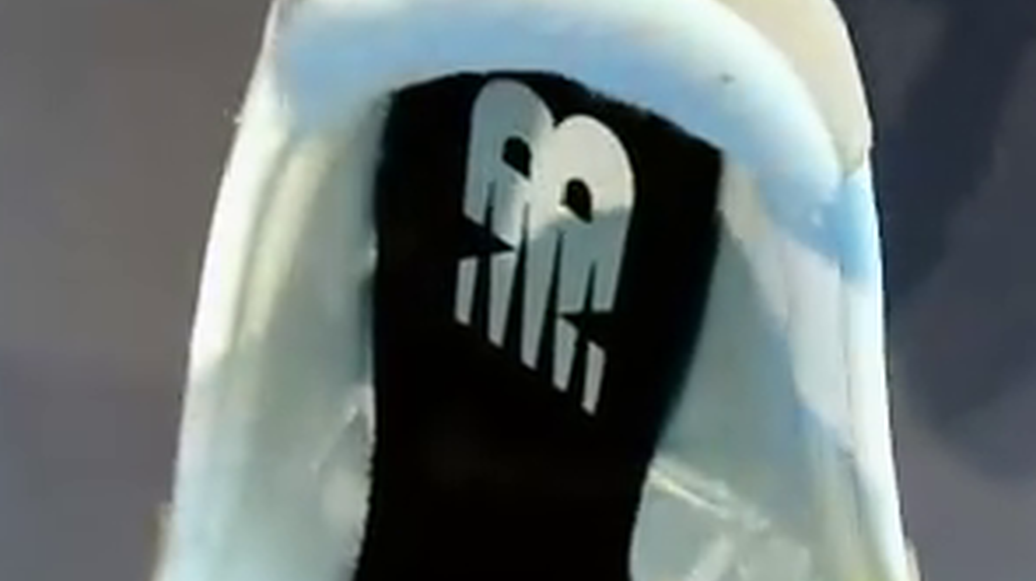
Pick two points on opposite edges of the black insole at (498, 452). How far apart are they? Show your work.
Physical size ~ 5.4 cm
Endpoints: (372, 440), (650, 468)
Size in pixels = sqrt((650 - 372)**2 + (468 - 440)**2) = 279 px
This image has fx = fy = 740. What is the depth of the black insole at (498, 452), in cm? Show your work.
Depth = focal length * physical size / size in pixels = 740 * 5.4 / 279 = 14.3 cm
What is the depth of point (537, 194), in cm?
12.3
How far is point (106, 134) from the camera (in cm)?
15.7
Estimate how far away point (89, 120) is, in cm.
15.6
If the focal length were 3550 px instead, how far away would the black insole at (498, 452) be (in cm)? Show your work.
Depth = focal length * physical size / size in pixels = 3550 * 5.4 / 279 = 68.7 cm
